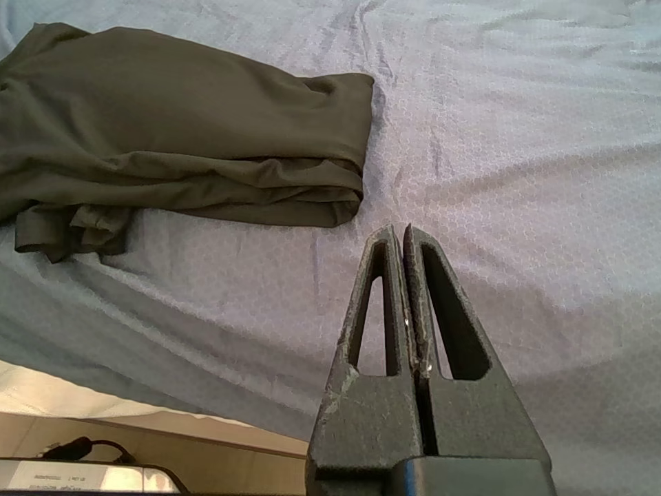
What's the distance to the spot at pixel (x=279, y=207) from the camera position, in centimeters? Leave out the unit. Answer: 34.5
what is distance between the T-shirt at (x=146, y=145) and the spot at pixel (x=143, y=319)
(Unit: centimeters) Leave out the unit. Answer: 13.5
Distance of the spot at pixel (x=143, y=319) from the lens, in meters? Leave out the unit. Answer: 0.343
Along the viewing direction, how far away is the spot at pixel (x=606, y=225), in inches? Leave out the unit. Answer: 13.3
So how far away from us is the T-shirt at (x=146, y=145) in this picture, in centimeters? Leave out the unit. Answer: 35.8
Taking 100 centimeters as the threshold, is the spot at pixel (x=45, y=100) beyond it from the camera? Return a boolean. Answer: false
